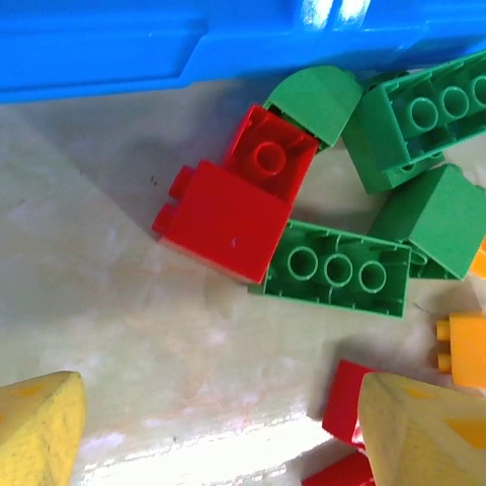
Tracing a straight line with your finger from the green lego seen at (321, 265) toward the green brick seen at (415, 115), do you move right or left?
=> Right.
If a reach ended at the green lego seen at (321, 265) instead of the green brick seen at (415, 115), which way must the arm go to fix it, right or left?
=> Right.
